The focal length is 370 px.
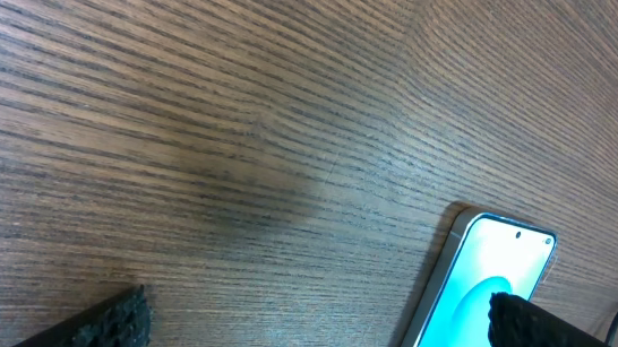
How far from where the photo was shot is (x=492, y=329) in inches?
3.84

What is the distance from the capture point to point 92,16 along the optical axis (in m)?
0.078

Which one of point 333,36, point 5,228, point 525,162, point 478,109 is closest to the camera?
point 5,228

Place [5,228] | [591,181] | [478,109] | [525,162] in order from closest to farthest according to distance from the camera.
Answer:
[5,228]
[478,109]
[525,162]
[591,181]

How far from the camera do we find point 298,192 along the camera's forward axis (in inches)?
4.36

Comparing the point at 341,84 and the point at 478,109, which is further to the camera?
the point at 478,109

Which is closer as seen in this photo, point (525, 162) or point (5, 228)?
point (5, 228)

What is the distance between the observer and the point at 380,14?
0.348 feet

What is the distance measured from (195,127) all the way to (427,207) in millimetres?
89

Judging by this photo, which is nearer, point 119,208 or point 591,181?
point 119,208

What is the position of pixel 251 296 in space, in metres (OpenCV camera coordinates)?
(-0.018, 0.038, 0.114)

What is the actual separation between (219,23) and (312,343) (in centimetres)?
10.8

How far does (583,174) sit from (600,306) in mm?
128

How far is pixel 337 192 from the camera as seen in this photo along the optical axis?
0.384 ft

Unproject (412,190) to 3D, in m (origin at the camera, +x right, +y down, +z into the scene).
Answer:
(0.037, 0.006, 0.131)

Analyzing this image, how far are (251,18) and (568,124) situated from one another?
0.501 feet

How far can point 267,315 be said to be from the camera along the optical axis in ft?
0.388

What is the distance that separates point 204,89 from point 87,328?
0.188 feet

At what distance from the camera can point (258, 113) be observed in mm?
99

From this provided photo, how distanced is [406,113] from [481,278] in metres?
0.084

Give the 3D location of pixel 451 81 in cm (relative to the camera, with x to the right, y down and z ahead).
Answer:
(4.9, -3.2, 12.5)

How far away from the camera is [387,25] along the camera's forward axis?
10.8 centimetres

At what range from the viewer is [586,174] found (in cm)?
18.3
